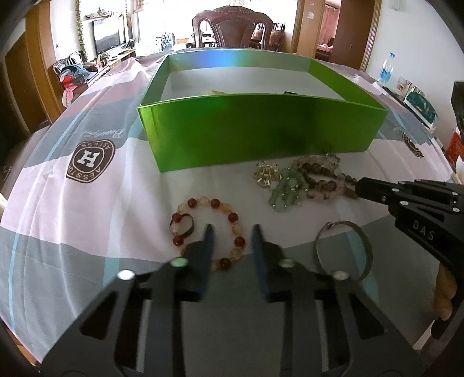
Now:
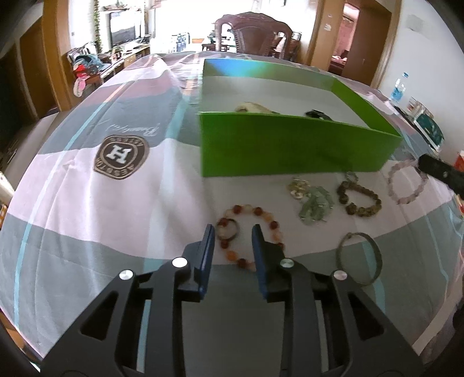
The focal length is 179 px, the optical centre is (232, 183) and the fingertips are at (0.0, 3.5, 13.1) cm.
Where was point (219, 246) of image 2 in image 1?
[173, 244]
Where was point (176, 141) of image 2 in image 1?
[137, 140]
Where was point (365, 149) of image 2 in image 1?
[345, 126]
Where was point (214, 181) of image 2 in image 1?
[172, 176]
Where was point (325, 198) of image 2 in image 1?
[297, 183]
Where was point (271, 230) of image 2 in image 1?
[230, 223]
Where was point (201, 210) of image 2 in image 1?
[155, 206]
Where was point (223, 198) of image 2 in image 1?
[180, 192]
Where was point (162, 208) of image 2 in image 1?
[121, 207]
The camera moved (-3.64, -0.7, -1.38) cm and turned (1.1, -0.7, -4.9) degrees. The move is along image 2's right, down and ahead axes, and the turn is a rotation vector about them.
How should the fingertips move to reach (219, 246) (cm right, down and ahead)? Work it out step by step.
Same point in image 1: (173, 244)
Lens distortion: too large to triangulate
Depth ~ 13.8 cm
Right of the camera ~ -1.1 cm
Down from the camera ~ 5.1 cm
Offset = (right, down, depth) - fingertips = (-1.1, 5.1, 13.8) - (0.0, 3.5, 13.1) = (-1.1, 1.6, 0.7) cm
Is that point where the fingertips would close? maybe
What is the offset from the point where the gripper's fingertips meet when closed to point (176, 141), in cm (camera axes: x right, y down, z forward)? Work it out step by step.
Same point in image 1: (137, 140)
Lens distortion: too large to triangulate
Depth ~ 20.0 cm
Right of the camera ~ -6.6 cm
Down from the camera ~ -5.0 cm
Offset = (right, down, depth) - fingertips = (-6.6, -5.0, 20.0) - (0.0, 3.5, 13.1) = (-6.6, -8.5, 6.9) cm
Is that point where the fingertips would close? no
